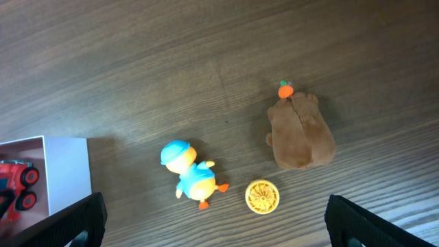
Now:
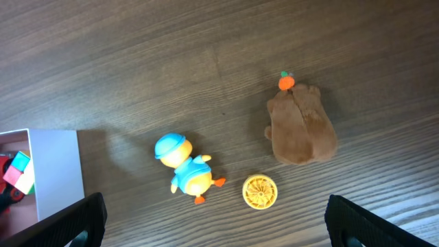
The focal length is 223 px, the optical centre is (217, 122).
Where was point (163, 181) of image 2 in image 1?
[169, 187]
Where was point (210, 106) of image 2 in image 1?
[213, 115]
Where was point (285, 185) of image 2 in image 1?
[287, 190]
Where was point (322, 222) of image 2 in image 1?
[324, 226]
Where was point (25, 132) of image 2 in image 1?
[40, 139]
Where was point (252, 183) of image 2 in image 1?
[254, 188]
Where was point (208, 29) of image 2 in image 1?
[212, 43]
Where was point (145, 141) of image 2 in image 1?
[151, 148]
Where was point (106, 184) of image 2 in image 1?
[114, 190]
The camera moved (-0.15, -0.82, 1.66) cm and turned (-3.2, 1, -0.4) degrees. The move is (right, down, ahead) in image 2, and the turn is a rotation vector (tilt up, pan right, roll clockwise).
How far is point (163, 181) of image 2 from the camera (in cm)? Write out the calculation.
Match in image 1: (169, 187)
Lens distortion: small
Corrected for the turn = (169, 187) rotated by (3.2, -1, 0.4) degrees = (165, 174)
Shift in y = 174 - 181 = -7 px, too small to triangulate
Depth ~ 36.7 cm
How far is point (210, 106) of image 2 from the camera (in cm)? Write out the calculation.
Match in image 1: (213, 115)
Lens distortion: small
Corrected for the turn = (213, 115) rotated by (3.2, -1, 0.4) degrees = (209, 102)
Shift in y = 102 - 106 = -4 px, too small to triangulate
Depth ~ 36.9 cm
